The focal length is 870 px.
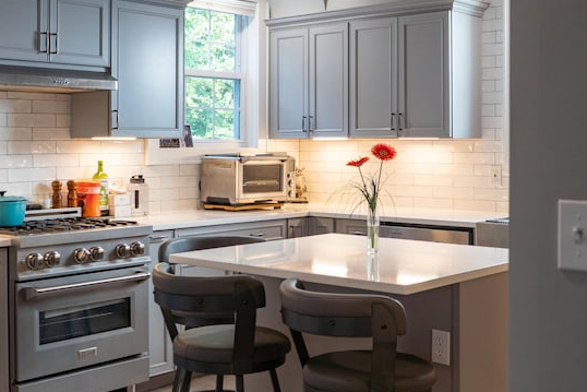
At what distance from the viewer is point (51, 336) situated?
4421 mm

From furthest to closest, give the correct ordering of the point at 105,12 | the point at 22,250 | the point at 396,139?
the point at 396,139 > the point at 105,12 > the point at 22,250

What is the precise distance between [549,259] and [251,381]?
7.90 ft

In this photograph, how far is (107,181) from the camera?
5433mm

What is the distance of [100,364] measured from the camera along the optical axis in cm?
465

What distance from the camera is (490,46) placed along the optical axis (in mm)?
5854

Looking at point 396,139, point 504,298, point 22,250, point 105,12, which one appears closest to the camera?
point 504,298

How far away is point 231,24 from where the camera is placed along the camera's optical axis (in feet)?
21.3

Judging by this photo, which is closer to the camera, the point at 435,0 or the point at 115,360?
the point at 115,360

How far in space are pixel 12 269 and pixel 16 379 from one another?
542 millimetres

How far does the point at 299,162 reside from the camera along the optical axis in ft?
22.5

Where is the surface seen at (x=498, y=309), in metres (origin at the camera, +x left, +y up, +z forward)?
(-0.77, -0.43, 3.27)

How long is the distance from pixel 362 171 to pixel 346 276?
11.7 ft

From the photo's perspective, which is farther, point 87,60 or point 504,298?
point 87,60

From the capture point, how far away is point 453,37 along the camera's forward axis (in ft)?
18.4

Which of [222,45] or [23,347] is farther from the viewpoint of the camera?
[222,45]

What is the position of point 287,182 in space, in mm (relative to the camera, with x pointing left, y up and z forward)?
(43, 94, 6244)

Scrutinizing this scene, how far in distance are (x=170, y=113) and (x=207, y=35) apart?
109cm

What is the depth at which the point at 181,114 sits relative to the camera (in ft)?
18.0

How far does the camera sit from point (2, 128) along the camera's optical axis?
4990mm

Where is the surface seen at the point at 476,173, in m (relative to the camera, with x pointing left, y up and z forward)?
(-1.24, 0.16, 5.92)

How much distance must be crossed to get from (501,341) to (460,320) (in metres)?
0.26

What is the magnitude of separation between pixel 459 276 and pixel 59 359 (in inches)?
92.1
